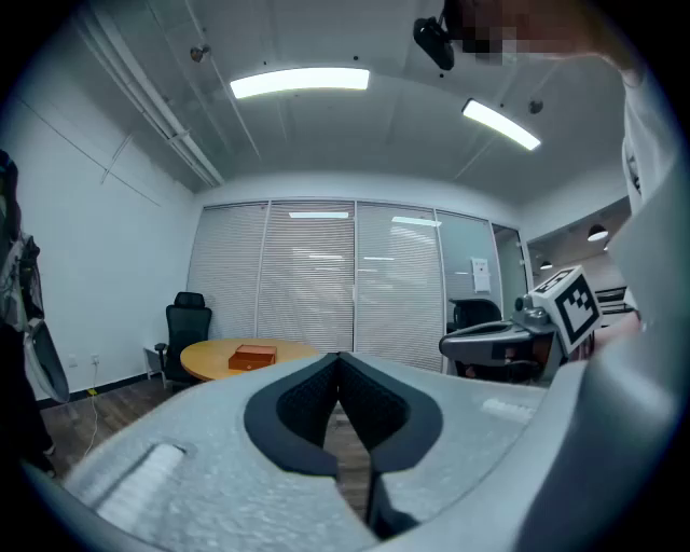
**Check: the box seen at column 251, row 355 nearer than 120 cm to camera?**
yes

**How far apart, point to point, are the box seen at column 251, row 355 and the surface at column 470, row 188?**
roughly 358 cm

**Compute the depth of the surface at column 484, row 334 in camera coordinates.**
roughly 15 cm

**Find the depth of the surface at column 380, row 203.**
roughly 198 cm

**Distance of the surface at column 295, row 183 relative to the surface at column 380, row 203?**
roughly 114 cm

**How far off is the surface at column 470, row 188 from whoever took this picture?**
roughly 215 cm

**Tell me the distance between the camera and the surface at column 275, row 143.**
roughly 205 cm

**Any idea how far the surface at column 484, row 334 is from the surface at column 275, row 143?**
roughly 311 cm

